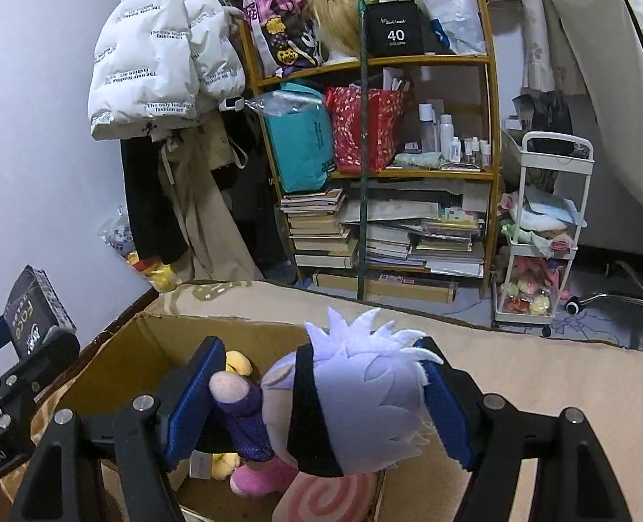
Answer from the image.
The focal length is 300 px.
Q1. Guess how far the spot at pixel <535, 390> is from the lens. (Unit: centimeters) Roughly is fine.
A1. 23 cm.

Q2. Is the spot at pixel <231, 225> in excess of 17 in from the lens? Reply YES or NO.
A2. YES

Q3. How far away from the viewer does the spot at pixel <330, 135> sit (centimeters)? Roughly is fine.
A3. Approximately 83 cm.

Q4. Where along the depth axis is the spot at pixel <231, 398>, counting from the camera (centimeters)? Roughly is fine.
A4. Somewhere near 8 cm.

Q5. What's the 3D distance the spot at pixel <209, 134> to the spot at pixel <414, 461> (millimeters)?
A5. Straight line: 1009 mm.

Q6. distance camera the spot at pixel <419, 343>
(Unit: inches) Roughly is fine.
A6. Depth: 4 in.

